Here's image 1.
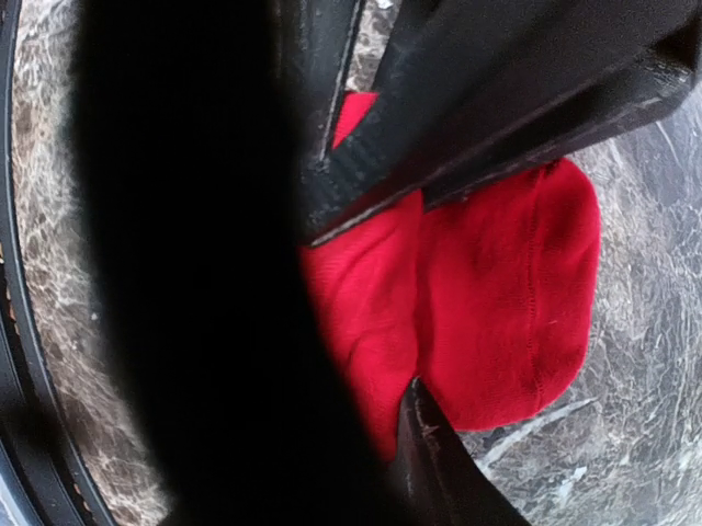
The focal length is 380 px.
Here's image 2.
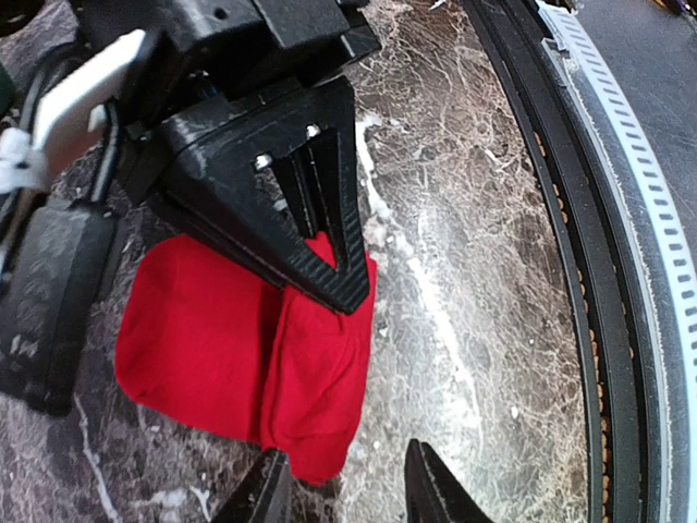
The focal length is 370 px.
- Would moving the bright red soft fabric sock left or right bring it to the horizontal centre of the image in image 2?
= right
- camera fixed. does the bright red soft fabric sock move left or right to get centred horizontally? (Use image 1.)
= left
